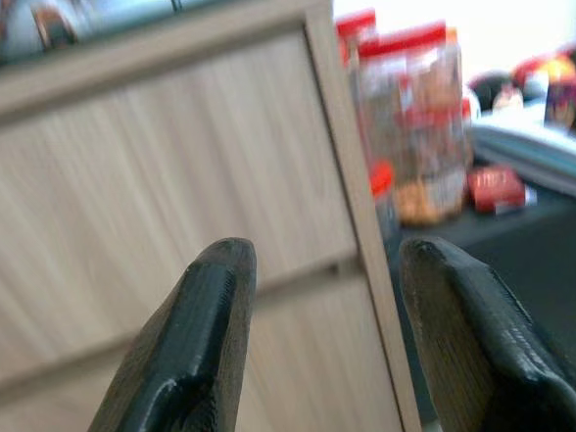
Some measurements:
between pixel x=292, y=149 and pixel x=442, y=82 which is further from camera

pixel x=442, y=82

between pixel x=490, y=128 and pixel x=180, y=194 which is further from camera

pixel x=490, y=128

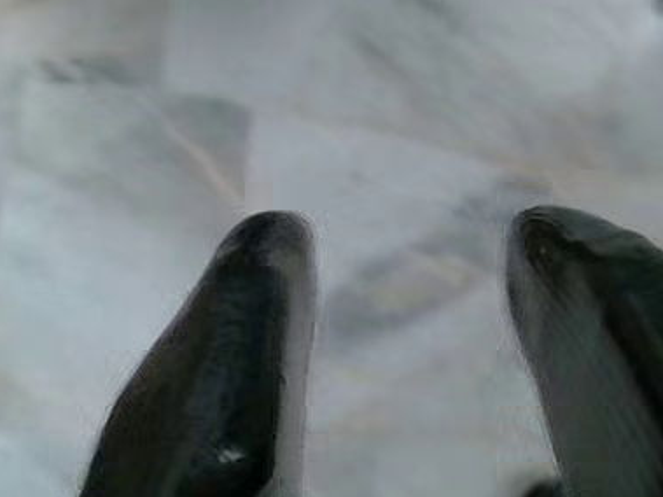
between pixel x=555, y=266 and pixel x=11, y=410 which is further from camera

pixel x=11, y=410

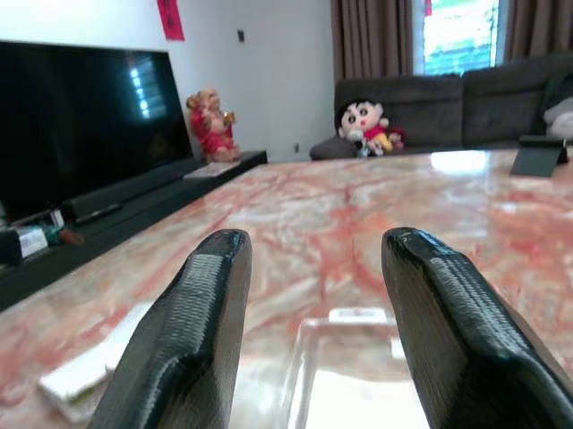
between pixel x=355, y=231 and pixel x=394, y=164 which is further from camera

pixel x=394, y=164

